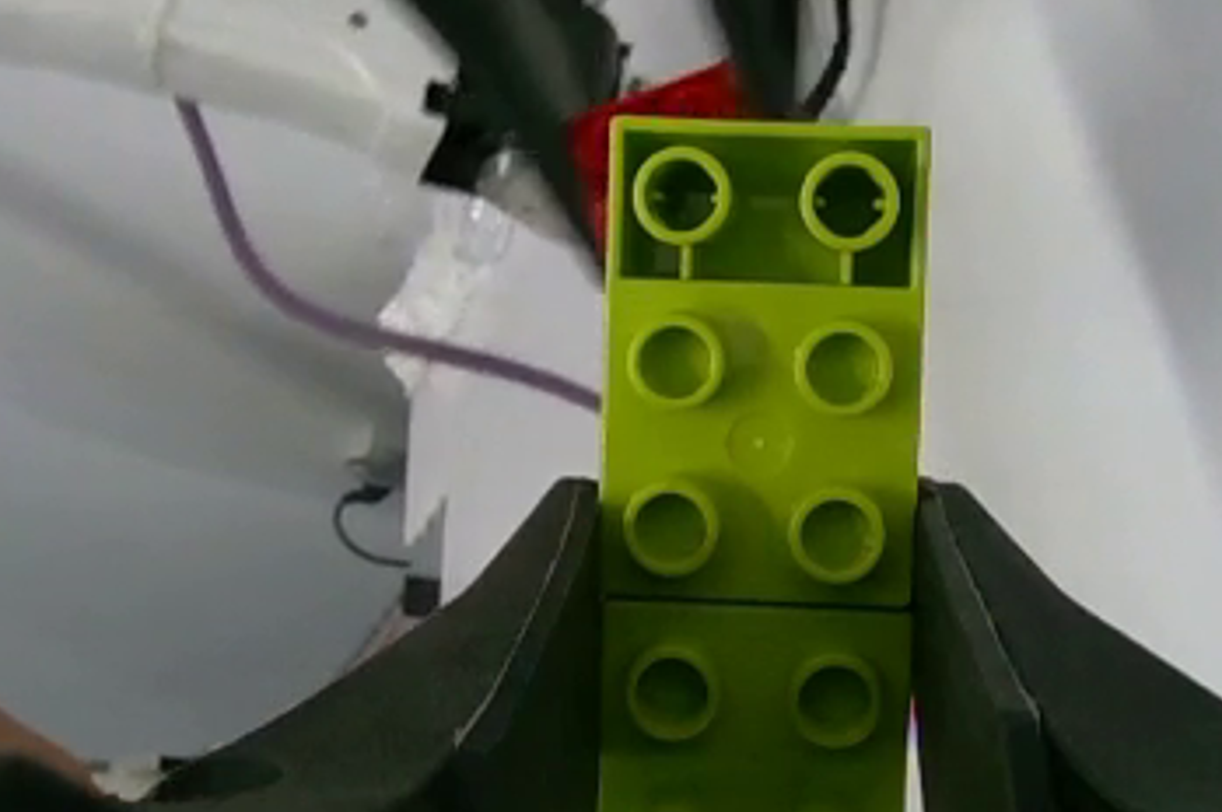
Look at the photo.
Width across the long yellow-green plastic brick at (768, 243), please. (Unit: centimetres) ~3.0 centimetres.
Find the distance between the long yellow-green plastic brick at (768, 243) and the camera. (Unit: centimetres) ~13.8 centimetres.
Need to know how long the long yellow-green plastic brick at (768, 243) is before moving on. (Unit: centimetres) ~4.7 centimetres.
